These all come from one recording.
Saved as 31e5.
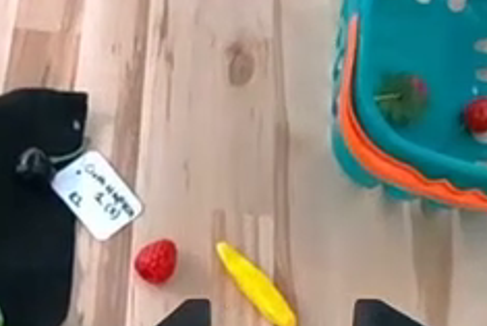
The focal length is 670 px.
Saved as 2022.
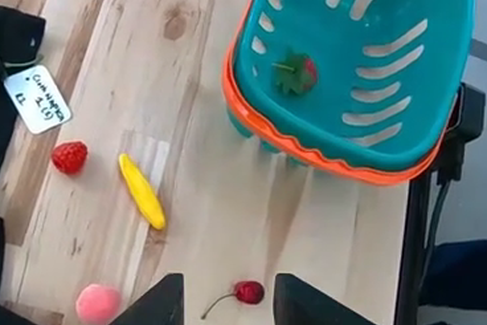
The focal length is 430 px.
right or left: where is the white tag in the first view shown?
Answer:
left
